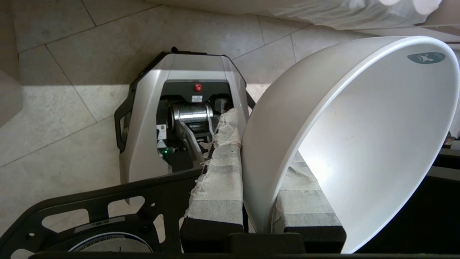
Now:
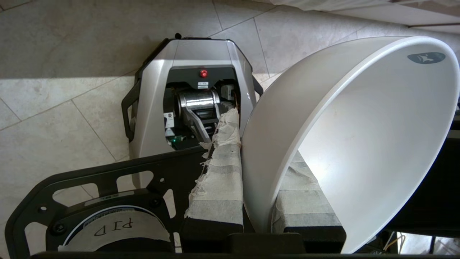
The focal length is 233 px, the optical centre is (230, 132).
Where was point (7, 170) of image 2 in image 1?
[81, 165]
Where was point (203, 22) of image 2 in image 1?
[249, 38]
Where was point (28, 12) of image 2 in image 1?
[114, 29]
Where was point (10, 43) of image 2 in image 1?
[98, 54]
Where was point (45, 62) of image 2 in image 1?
[121, 71]
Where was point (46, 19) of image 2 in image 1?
[127, 34]
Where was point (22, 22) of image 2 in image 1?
[109, 36]
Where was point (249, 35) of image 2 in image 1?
[286, 49]
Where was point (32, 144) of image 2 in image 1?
[103, 143]
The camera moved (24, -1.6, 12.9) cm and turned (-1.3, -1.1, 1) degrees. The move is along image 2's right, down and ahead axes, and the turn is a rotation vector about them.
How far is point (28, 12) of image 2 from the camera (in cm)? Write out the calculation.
In image 1: (114, 29)
Lens distortion: small
Corrected for the turn = (114, 29) rotated by (1.3, 1.1, -1) degrees = (117, 26)
Parallax in x = 117 - 28 = 89 px
Pixels from centre = 117 - 230 = -113 px
Depth = (focal length * move right - pixels from centre * move ahead) / parallax = (233 * 24 - (-113) * 12.9) / 89 = (5592 - (-1457.7)) / 89 = 7049.7 / 89 = 79.2 cm
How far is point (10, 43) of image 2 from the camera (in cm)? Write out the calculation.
In image 1: (98, 54)
Lens distortion: small
Corrected for the turn = (98, 54) rotated by (1.3, 1.1, -1) degrees = (101, 51)
Parallax in x = 101 - 10 = 91 px
Pixels from centre = 101 - 230 = -129 px
Depth = (focal length * move right - pixels from centre * move ahead) / parallax = (233 * 24 - (-129) * 12.9) / 91 = (5592 - (-1664.1)) / 91 = 7256.1 / 91 = 79.7 cm
